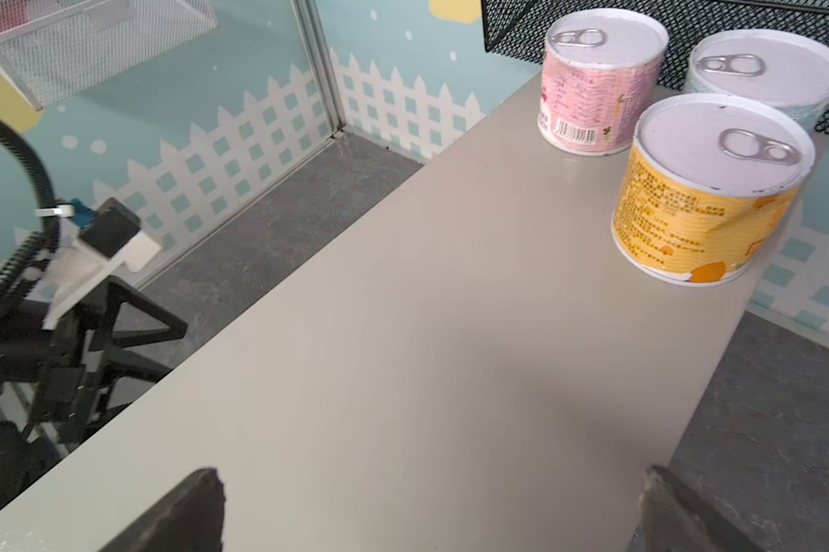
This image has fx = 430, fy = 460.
- how far ahead along the gripper direction is the pale pink can located at [607, 47]
1: 23.5cm 2: 48.4cm
- 1
- Does the end effector need a leftward or rightward shift to align with the yellow-orange can located at [721, 163]?
1: left 2: right
- 2
- The pale pink can located at [607, 47] on the left side of the tool?
1: Yes 2: No
- 2
- To point directly at the pale pink can located at [607, 47], which way does the arm need to shift in the wrist camera view, upward or downward?
1: up 2: down
- 1
- Along the approach axis only, how far from the fingertips to the yellow-orange can located at [721, 163]?
1: 3.6cm 2: 6.8cm 3: 13.1cm 4: 1.9cm
- 3
